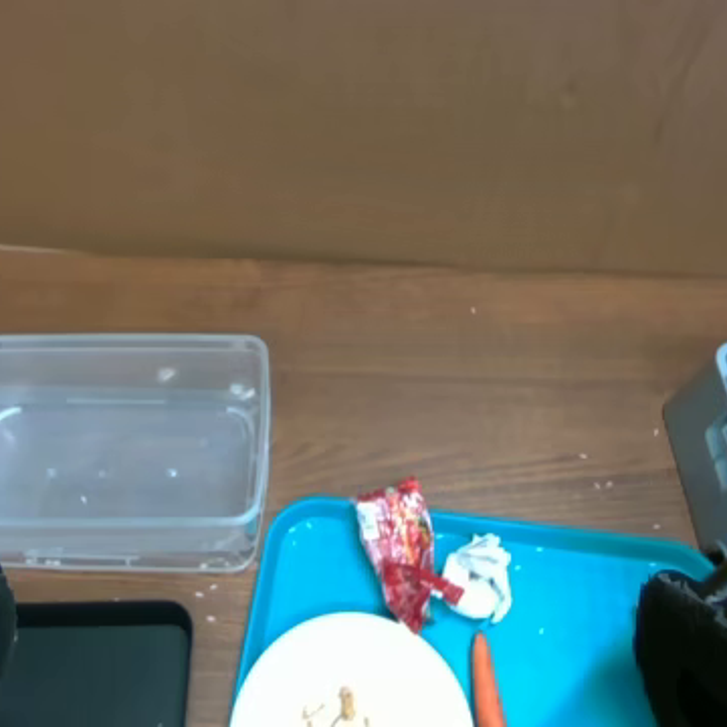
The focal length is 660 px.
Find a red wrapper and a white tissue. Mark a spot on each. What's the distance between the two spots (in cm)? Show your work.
Red wrapper: pixel (394, 522), depth ~ 58.8 cm
White tissue: pixel (475, 568), depth ~ 55.6 cm
Gap across the image ~ 7.3 cm
Depth gap = 58.8 - 55.6 = 3.2 cm
Distance = sqrt(gap across the image**2 + depth gap**2) = sqrt(7.3**2 + 3.2**2) = 8.0 cm
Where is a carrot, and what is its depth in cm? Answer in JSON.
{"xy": [483, 687], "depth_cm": 52.0}
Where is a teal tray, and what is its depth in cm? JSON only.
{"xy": [582, 568], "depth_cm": 59.2}
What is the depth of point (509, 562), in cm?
59.3
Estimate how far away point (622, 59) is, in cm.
58.8
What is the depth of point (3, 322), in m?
0.76
